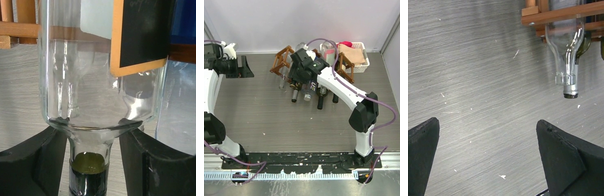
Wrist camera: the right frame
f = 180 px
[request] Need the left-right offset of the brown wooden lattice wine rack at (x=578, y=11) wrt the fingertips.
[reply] right: 10 centimeters
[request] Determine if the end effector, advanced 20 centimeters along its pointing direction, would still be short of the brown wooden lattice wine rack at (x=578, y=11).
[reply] no
